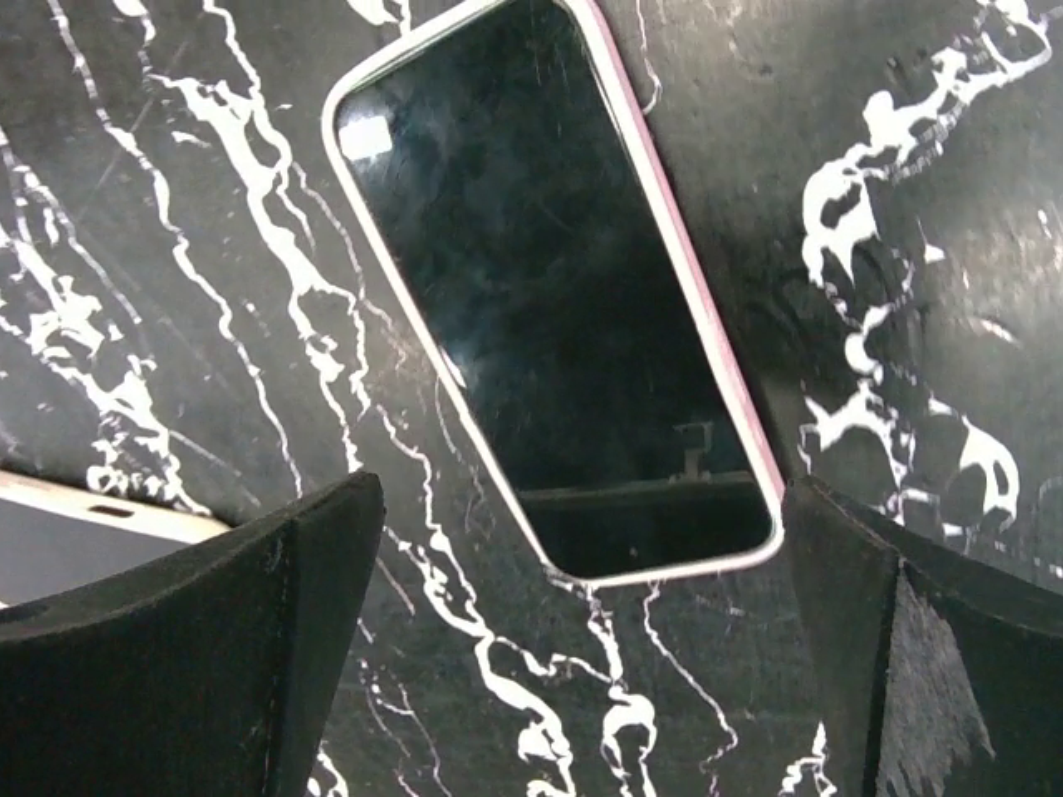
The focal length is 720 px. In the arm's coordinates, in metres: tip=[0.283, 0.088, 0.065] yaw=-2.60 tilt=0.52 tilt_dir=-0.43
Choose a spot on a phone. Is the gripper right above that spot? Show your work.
Phone: pixel (489, 148)
Where the gripper would land: (631, 408)
Error right in the image ≈ -0.034 m
Error up in the image ≈ 0.062 m
Image right, in the arm's axes = (cos(yaw), sin(yaw)) = (cos(-2.60), sin(-2.60)) = (-0.857, -0.516)
Image up, in the arm's axes = (-sin(yaw), cos(yaw)) = (0.516, -0.857)
Move = error right × image right + error up × image up = -0.034 × (-0.857, -0.516) + 0.062 × (0.516, -0.857) = (0.061, -0.036) m
New position = tip + move = (0.283, 0.088) + (0.061, -0.036) = (0.344, 0.052) m
Distance to move = √(0.061² + (-0.036)²) = 0.071 m
Lined up (within 0.02 m)? 0.071 ≥ 0.02, so no
